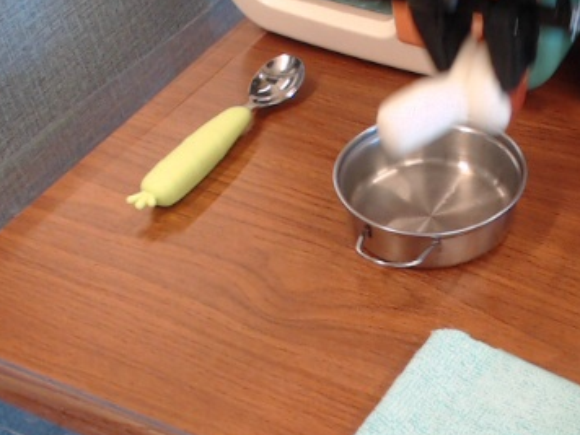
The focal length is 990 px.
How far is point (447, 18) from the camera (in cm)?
48.5
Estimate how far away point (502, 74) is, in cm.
47.5
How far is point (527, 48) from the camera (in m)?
0.485
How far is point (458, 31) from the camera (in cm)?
49.5
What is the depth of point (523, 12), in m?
0.447
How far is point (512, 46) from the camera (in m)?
0.455
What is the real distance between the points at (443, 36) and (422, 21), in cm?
1.6
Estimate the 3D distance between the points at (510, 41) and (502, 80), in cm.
2.9
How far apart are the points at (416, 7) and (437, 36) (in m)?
0.019
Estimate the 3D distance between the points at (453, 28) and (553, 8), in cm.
6.5
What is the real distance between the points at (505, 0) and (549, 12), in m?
0.021
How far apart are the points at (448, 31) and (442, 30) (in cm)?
0.7
